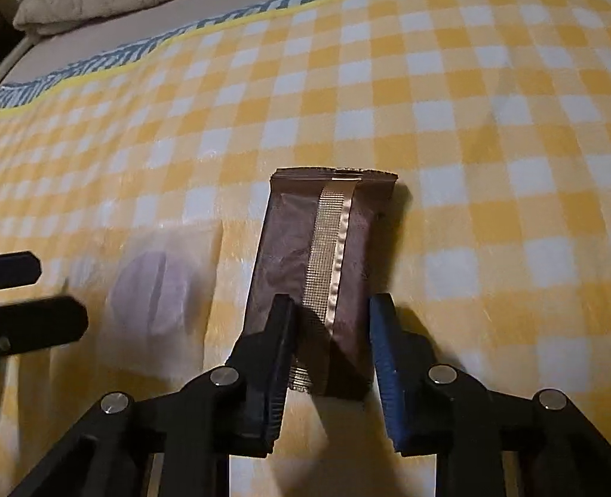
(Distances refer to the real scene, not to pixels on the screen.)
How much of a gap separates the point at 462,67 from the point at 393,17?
64mm

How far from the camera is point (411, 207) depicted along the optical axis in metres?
0.140

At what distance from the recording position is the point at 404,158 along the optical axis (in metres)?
0.150

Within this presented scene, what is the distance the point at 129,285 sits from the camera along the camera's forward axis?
0.172 m

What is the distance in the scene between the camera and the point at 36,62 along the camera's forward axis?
1.521ft

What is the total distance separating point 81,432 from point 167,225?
0.130 metres

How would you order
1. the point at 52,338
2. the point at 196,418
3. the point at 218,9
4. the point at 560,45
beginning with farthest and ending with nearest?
the point at 218,9 → the point at 560,45 → the point at 52,338 → the point at 196,418

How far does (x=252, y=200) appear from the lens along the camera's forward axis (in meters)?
0.167

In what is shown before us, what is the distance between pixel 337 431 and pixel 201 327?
7.0cm

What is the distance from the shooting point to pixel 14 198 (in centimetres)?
26.5

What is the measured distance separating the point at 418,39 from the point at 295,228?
0.137 meters

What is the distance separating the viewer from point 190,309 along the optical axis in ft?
0.503

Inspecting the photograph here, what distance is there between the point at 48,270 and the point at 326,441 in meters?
0.205

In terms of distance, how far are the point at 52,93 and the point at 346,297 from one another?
415mm

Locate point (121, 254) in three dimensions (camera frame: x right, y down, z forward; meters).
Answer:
(-0.099, 0.005, 0.183)

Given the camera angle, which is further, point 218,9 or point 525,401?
point 218,9

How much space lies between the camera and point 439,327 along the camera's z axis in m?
0.117

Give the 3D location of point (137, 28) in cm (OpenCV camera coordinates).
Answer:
(-23.1, -28.4, 39.1)

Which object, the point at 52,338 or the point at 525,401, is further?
the point at 52,338

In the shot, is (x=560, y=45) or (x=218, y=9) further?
(x=218, y=9)

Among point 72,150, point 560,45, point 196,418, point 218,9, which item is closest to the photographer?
point 196,418

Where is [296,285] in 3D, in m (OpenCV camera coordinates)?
(-0.003, 0.013, 0.126)

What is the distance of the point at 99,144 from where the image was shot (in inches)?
9.68
